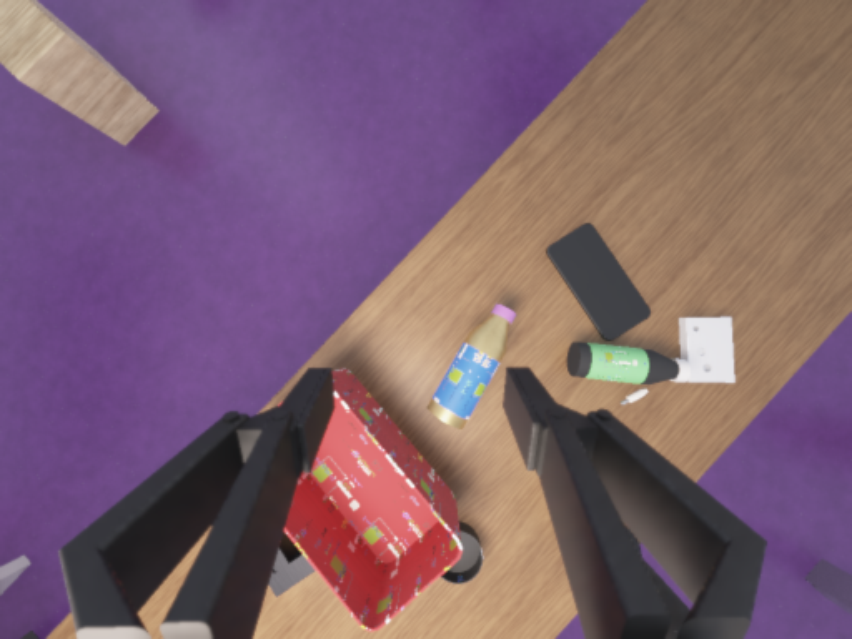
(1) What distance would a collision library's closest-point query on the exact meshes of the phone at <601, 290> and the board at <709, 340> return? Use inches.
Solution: ~1.7 inches
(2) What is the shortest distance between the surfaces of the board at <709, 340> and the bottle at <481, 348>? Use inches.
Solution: ~9.1 inches
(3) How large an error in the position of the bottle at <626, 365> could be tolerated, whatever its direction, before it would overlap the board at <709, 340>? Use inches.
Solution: ~0.5 inches
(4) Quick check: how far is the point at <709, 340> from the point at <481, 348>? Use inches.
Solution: ~12.3 inches
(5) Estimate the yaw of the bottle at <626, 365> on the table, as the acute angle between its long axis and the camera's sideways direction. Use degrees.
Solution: ~6°
